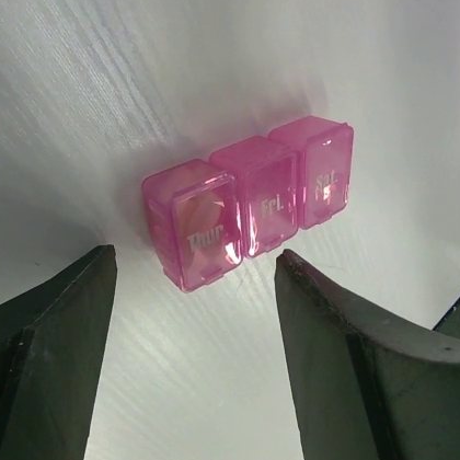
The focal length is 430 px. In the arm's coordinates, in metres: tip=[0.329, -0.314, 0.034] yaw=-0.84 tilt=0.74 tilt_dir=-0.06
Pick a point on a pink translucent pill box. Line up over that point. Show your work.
Pink translucent pill box: pixel (192, 207)
Spot straight below the gripper: (192, 260)
Offset right in the image ≈ -0.003 m
Offset up in the image ≈ 0.021 m
Image right, in the arm's axes = (cos(yaw), sin(yaw)) = (cos(-0.84), sin(-0.84)) = (0.667, -0.745)
Image up, in the arm's axes = (-sin(yaw), cos(yaw)) = (0.745, 0.667)
Move = offset right × image right + offset up × image up = -0.003 × (0.667, -0.745) + 0.021 × (0.745, 0.667) = (0.014, 0.016) m
Target = tip + move = (0.329, -0.314) + (0.014, 0.016) = (0.343, -0.298) m
Distance to move = √(0.014² + 0.016²) = 0.021 m
Already lined up (within 0.02 m)? 0.021 ≥ 0.02, so no
